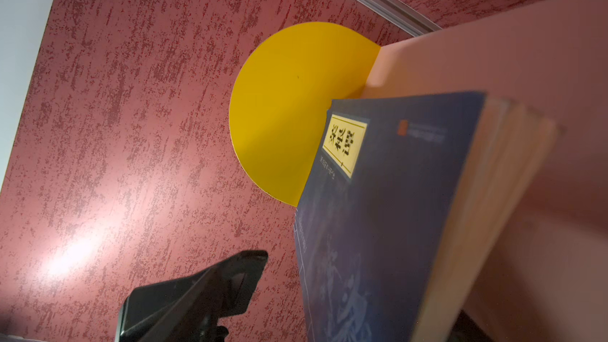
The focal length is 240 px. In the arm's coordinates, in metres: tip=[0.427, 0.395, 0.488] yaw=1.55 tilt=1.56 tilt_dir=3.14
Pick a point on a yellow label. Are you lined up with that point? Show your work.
Yellow label: pixel (347, 156)
Where the gripper would land if lowered vertically: (352, 298)
Error right in the picture: about 0.018 m, ignoring height (the point only appears left of the landing spot because of the viewpoint)
Error up in the picture: about 0.078 m
Picture right, in the arm's axes = (cos(yaw), sin(yaw)) = (cos(1.55), sin(1.55)) = (0.021, 1.000)
Picture up, in the arm's axes = (-sin(yaw), cos(yaw)) = (-1.000, 0.021)
Move = error right * picture right + error up * picture up = 0.018 * (0.021, 1.000) + 0.078 * (-1.000, 0.021) = (-0.078, 0.020) m
Goal = tip + move = (0.427, 0.395) + (-0.078, 0.020) = (0.349, 0.415) m
Distance to move = sqrt((-0.078)^2 + 0.020^2) = 0.081 m
Lined up (within 0.02 m)? 0.081 >= 0.02, so no
